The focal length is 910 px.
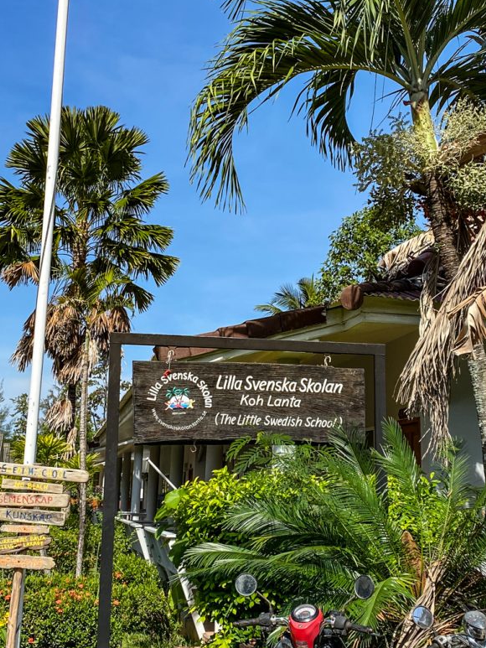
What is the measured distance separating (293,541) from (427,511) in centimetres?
90

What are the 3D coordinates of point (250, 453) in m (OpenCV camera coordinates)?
(0.06, 1.05, 7.44)

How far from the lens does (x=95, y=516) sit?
736 inches

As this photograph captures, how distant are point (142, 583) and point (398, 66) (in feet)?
19.8

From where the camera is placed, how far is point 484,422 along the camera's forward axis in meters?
7.08

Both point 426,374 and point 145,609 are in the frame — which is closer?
point 426,374

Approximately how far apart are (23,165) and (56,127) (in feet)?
36.1

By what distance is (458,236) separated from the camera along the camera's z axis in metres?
7.71

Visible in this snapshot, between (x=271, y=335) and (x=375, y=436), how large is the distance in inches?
86.3

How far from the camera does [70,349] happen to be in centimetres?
1821

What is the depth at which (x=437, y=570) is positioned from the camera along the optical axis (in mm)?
5575

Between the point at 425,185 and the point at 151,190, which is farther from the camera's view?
the point at 151,190

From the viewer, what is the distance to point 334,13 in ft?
24.6

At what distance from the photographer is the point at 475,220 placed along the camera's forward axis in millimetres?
7938

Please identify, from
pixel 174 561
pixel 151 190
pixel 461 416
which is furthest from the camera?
pixel 151 190

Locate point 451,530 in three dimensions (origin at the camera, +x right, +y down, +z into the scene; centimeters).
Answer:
(130, 129, 571)

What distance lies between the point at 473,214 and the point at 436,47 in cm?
142

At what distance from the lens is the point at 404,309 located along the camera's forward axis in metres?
8.15

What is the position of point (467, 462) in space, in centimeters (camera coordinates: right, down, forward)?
(209, 129, 848)

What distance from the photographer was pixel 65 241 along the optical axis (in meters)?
16.8

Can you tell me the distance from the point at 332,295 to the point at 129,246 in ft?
29.8

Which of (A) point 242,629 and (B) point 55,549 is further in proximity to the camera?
(B) point 55,549

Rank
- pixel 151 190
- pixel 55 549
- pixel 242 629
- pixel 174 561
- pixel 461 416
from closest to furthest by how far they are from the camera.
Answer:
pixel 242 629
pixel 174 561
pixel 461 416
pixel 55 549
pixel 151 190
